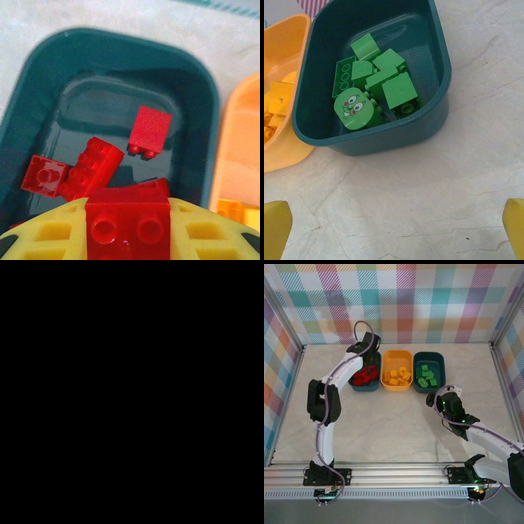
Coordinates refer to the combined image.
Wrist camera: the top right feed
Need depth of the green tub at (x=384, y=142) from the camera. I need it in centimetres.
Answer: 20.1 centimetres, roughly.
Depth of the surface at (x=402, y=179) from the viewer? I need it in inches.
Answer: Its depth is about 8.4 inches.
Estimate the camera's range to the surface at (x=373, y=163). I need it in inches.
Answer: It's about 9.3 inches away.
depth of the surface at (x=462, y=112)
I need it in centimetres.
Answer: 22.4 centimetres from the camera.
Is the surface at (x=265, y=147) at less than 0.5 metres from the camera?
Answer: yes
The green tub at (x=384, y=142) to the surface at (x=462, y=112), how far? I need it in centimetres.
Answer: Roughly 8.9 centimetres.
